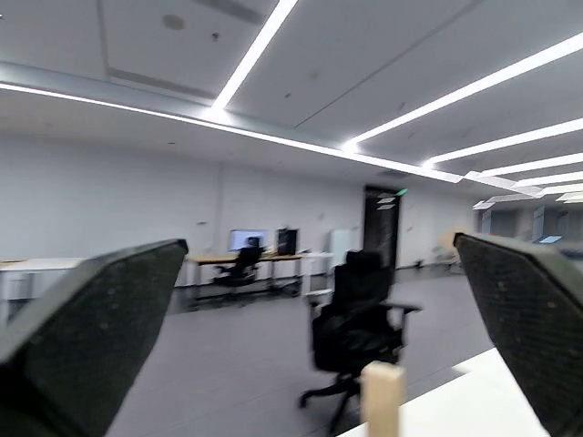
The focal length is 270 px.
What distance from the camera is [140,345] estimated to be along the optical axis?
68mm

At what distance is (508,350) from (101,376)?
9.4 cm

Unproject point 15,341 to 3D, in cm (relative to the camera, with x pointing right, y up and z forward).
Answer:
(-4.7, -1.8, 4.4)

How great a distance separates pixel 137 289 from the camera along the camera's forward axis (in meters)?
0.07

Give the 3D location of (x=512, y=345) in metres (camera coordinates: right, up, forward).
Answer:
(0.052, -0.028, 0.068)

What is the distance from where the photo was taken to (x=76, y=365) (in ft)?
0.17

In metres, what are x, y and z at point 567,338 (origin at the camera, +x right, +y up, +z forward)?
(0.052, -0.021, 0.054)

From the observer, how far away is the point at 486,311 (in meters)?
0.08

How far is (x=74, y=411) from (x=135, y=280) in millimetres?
26

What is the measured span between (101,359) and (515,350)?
9.3 centimetres

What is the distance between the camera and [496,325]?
74 millimetres

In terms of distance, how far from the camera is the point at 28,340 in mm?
45

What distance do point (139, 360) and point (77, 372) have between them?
0.02 meters

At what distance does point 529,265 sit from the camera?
0.198 feet

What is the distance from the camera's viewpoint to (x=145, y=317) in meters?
0.07

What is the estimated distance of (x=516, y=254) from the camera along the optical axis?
0.212ft

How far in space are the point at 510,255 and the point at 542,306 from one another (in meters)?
0.01

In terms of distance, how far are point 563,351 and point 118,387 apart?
0.308 ft
